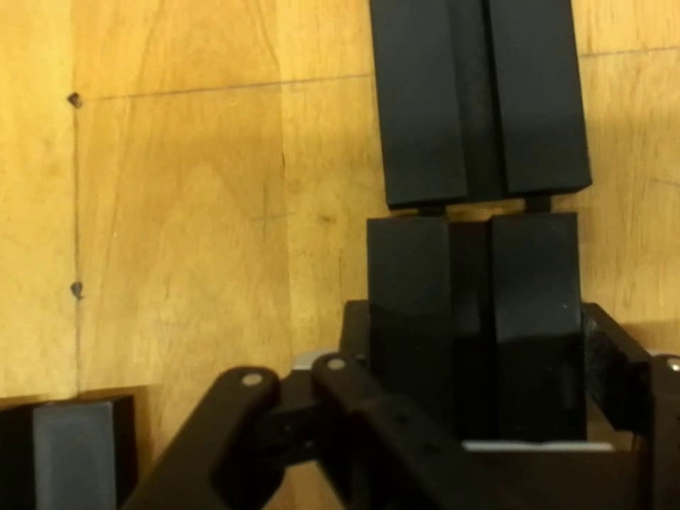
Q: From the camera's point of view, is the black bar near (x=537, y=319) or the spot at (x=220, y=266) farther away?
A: spot at (x=220, y=266)
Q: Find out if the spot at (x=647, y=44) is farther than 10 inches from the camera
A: No
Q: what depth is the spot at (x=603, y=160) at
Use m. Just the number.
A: 0.17
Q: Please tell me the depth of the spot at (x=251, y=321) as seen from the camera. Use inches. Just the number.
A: 7
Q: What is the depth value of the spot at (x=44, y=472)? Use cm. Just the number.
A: 17
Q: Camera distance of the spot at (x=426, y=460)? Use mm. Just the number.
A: 81
